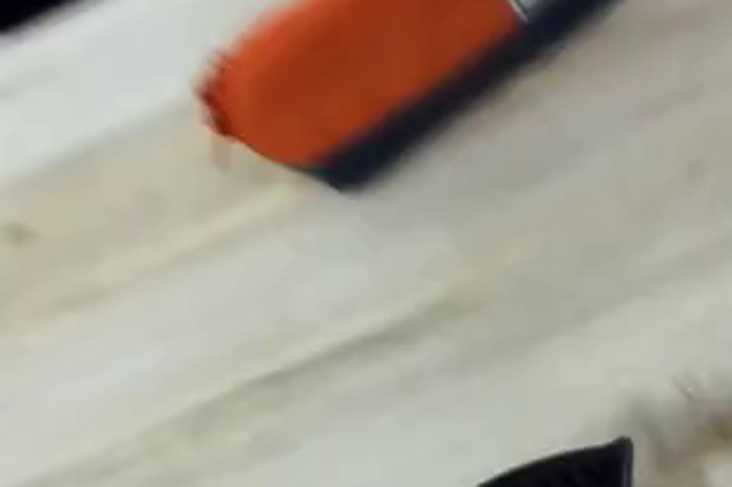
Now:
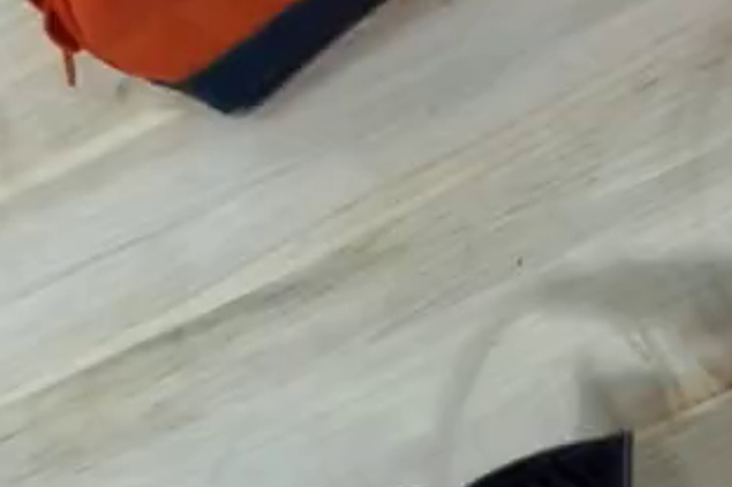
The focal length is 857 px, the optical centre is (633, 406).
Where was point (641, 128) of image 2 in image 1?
[692, 202]
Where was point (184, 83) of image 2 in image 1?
[310, 162]
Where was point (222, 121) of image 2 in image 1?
[337, 198]
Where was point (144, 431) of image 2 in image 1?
[246, 459]
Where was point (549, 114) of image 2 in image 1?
[613, 190]
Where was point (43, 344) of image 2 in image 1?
[168, 382]
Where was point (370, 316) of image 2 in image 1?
[450, 361]
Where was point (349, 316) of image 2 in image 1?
[432, 360]
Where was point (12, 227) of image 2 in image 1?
[154, 283]
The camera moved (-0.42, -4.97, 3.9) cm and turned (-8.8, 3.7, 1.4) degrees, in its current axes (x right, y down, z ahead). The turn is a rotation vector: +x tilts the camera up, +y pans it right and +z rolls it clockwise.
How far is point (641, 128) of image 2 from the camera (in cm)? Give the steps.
Same point in image 1: (692, 202)
Lens distortion: small
Corrected for the turn = (692, 202) rotated by (8.8, -3.7, -1.4) degrees = (631, 56)
Disparity in y = 56 - 128 = -72 px
Pixels from centre = 56 - 406 = -350 px
Depth = (focal length · move down - pixels from centre · move ahead) / disparity = (857 · (-4.97) - (-350) · 3.9) / (-72) = (-4259.29 - (-1365)) / (-72) = -2894.29 / (-72) = 40.2 cm
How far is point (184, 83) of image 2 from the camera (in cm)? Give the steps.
Same point in image 1: (310, 162)
Lens distortion: small
Corrected for the turn = (310, 162) rotated by (8.8, -3.7, -1.4) degrees = (215, 12)
Disparity in y = 12 - 83 = -71 px
Pixels from centre = 12 - 406 = -394 px
Depth = (focal length · move down - pixels from centre · move ahead) / disparity = (857 · (-4.97) - (-394) · 3.9) / (-71) = (-4259.29 - (-1536.6)) / (-71) = -2722.69 / (-71) = 38.3 cm
